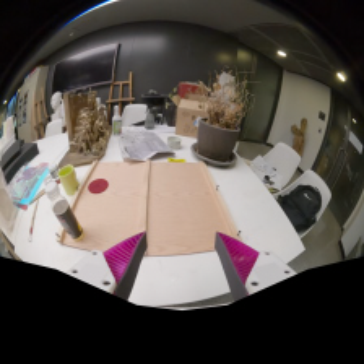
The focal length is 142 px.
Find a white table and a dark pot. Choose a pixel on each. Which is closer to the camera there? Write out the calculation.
White table: pixel (268, 208), depth ≈ 51.7 cm
Dark pot: pixel (216, 143), depth ≈ 66.7 cm
Depths: 51.7 < 66.7
Answer: white table
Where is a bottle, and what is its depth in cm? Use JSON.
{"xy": [65, 216], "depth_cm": 24.2}
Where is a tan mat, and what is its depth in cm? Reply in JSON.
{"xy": [163, 203], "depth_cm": 47.7}
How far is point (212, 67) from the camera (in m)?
2.005
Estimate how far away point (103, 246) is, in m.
0.316
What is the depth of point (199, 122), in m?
0.686
